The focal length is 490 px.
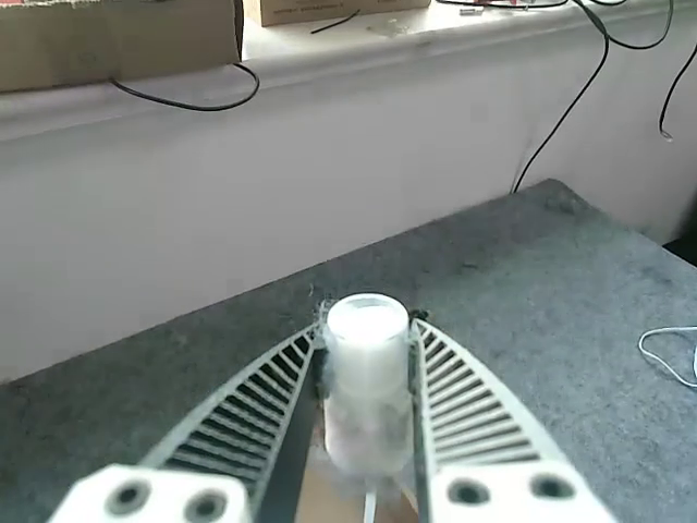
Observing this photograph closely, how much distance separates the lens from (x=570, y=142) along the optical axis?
0.745 m

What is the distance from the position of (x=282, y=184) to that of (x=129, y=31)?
0.713 ft

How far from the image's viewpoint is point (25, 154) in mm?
365

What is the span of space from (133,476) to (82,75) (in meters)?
0.326

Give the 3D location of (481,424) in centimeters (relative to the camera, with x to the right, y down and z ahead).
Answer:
(2.5, 3.0, 9.2)

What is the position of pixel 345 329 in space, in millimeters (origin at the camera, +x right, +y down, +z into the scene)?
(-1, 17, 123)

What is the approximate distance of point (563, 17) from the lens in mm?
551

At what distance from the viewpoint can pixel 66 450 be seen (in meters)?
0.417

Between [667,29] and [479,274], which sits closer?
[479,274]

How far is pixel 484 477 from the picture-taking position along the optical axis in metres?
0.075

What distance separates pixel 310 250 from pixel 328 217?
0.045 m

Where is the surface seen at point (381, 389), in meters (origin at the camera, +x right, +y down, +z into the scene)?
(0.009, 0.033, 0.125)

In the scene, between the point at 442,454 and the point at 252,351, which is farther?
the point at 252,351

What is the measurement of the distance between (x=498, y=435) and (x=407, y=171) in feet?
1.723

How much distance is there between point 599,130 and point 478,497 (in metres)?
0.822

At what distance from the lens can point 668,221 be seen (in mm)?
1143

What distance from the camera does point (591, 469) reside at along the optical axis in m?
0.412

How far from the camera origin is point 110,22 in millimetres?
305

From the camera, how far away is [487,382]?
102 mm

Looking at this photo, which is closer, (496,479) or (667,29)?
(496,479)

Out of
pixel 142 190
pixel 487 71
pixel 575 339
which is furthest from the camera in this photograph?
pixel 487 71

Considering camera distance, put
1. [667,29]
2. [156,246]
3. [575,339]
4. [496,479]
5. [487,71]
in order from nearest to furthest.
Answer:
[496,479] < [156,246] < [575,339] < [487,71] < [667,29]

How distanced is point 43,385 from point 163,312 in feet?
0.411
